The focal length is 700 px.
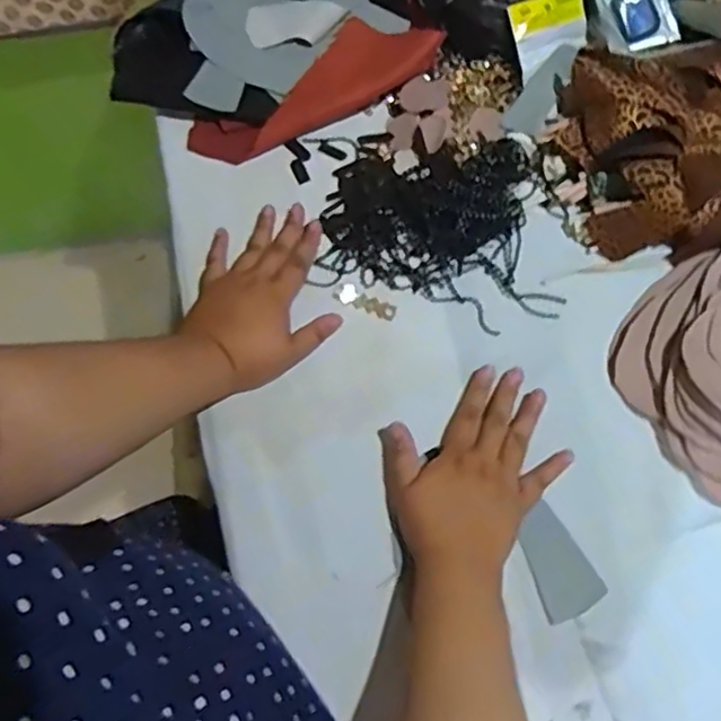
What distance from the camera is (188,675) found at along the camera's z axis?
412 mm

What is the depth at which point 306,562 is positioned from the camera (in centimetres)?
60.0

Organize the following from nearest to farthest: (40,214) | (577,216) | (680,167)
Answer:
(680,167) < (577,216) < (40,214)

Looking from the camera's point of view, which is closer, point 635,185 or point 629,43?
point 635,185

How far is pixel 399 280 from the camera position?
2.107 feet

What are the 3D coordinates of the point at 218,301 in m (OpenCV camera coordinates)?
(-0.119, -0.053, 0.612)

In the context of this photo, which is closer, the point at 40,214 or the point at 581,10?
the point at 581,10

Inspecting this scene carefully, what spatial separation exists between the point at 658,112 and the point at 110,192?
111.3cm

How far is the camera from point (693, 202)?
0.566m

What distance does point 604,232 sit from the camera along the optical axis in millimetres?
614

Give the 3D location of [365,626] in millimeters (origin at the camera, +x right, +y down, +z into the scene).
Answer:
(7, 203, 587)

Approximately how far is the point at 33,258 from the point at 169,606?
125.3 cm

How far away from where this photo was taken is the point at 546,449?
603 millimetres

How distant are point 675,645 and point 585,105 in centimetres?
46.1

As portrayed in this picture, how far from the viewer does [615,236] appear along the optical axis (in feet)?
2.010

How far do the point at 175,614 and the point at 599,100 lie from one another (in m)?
0.517

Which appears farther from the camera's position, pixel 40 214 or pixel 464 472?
pixel 40 214

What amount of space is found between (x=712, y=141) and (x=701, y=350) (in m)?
0.182

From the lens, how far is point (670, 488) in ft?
1.915

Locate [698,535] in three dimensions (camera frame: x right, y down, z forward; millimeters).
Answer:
(279, 141, 579)

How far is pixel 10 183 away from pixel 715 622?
4.316 ft

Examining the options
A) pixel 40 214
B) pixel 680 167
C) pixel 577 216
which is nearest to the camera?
pixel 680 167

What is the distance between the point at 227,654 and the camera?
45.2cm
